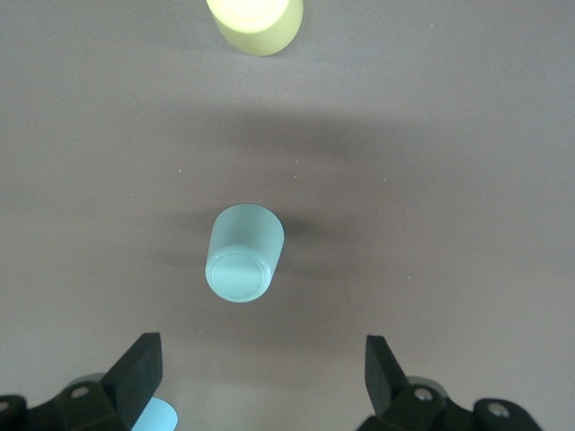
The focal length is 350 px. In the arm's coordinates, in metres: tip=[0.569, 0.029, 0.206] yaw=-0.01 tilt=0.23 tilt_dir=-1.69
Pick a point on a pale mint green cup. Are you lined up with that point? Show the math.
Pale mint green cup: at (246, 241)
Where the gripper would land: (282, 206)
Error right in the image ≈ -0.028 m
Error up in the image ≈ -0.008 m
Image right, in the arm's axes = (cos(yaw), sin(yaw)) = (cos(-0.01), sin(-0.01)) = (1.000, -0.010)
Image up, in the arm's axes = (-sin(yaw), cos(yaw)) = (0.010, 1.000)
Move = error right * image right + error up * image up = -0.028 * (1.000, -0.010) + (-0.008) * (0.010, 1.000) = (-0.028, -0.008) m
Goal = tip + move = (0.569, 0.029) + (-0.028, -0.008) = (0.541, 0.021) m
Length of the move = sqrt((-0.028)^2 + (-0.008)^2) = 0.029 m
Lined up (within 0.02 m)? 0.029 >= 0.02, so no
